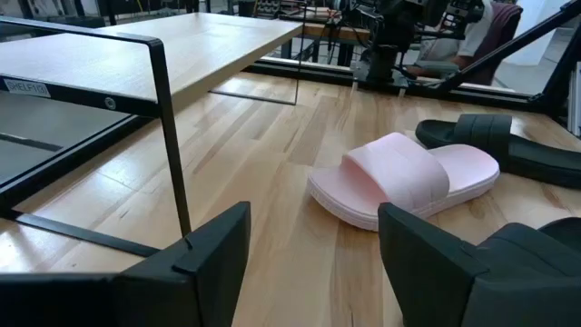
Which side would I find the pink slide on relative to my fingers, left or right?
Right.
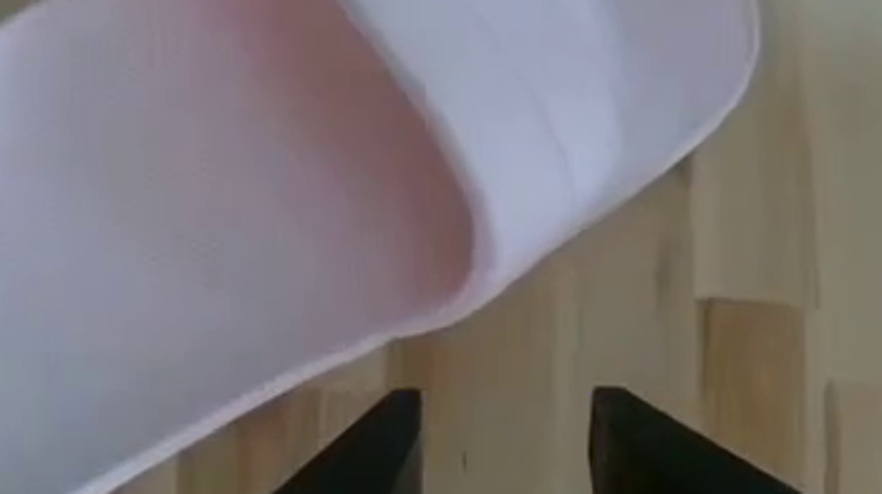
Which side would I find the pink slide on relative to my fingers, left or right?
Left.
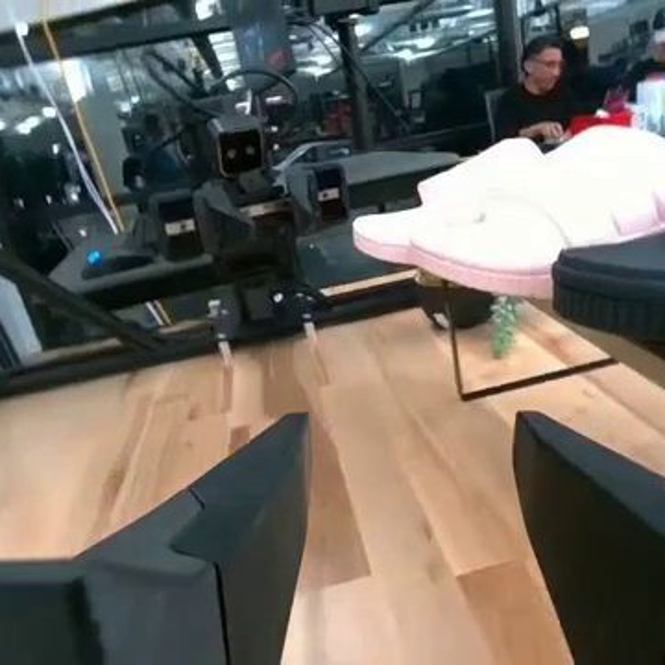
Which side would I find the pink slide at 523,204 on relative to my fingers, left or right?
Right.
